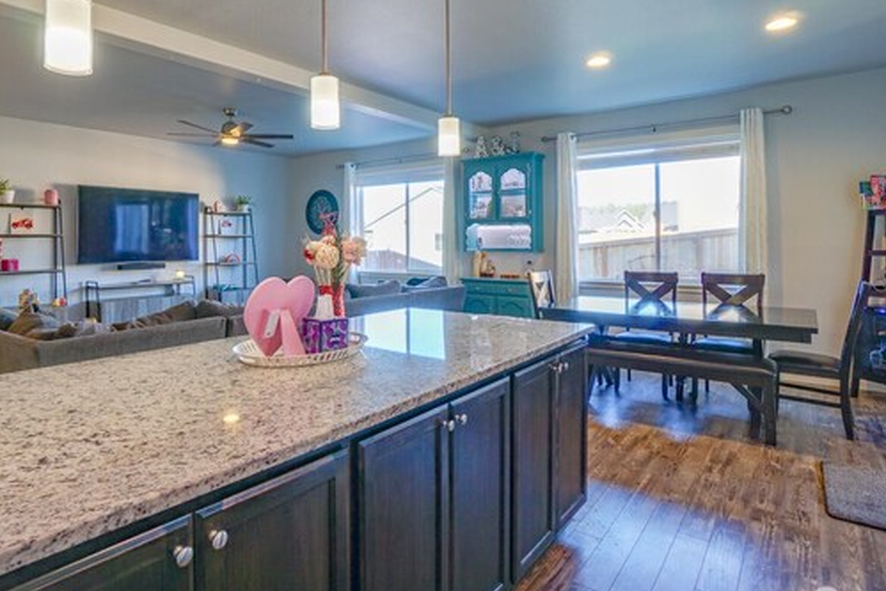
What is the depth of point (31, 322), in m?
2.83
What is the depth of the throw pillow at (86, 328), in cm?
272.6
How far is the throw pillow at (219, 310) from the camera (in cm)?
330.5
